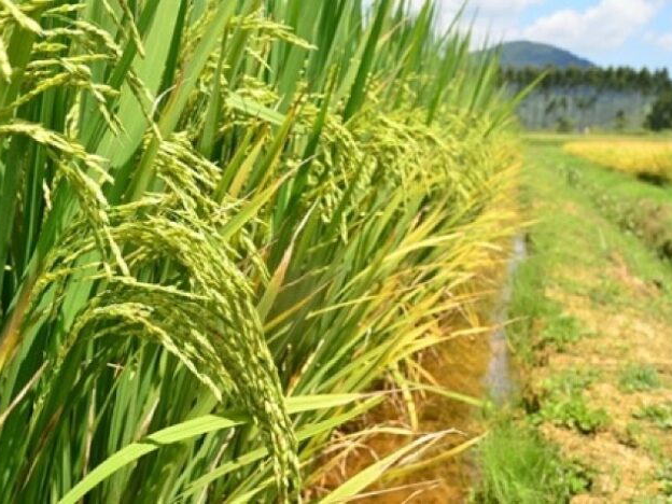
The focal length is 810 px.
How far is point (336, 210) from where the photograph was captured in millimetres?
1565

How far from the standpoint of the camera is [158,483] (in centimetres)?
107

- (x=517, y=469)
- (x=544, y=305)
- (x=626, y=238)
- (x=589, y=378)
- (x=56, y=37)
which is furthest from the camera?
(x=626, y=238)

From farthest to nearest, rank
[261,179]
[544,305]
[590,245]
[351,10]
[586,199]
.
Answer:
[586,199] → [590,245] → [544,305] → [351,10] → [261,179]

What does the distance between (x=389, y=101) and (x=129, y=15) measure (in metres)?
2.09

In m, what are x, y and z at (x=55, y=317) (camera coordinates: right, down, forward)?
(-0.31, 0.07, 0.88)

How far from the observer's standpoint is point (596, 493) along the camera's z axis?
103 inches

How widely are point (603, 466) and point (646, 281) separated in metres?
5.10

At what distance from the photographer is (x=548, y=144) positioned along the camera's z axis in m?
57.1

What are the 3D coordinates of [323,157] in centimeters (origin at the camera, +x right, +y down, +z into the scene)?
(-3, -21, 182)

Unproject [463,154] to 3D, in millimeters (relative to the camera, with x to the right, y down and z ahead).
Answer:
(743, -567, 4692)

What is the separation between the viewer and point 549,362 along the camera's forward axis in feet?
13.5

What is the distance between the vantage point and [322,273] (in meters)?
1.81

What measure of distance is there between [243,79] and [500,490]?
1.73 metres

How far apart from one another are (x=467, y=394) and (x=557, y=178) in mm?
17500

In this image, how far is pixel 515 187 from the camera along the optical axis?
1261cm

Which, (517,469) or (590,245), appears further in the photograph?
(590,245)

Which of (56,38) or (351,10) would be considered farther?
(351,10)

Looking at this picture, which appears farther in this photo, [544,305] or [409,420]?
[544,305]

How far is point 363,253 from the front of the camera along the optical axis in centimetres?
198

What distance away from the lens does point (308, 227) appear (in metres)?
1.49

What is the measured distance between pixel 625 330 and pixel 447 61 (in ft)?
8.79

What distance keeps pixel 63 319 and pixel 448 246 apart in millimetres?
2341
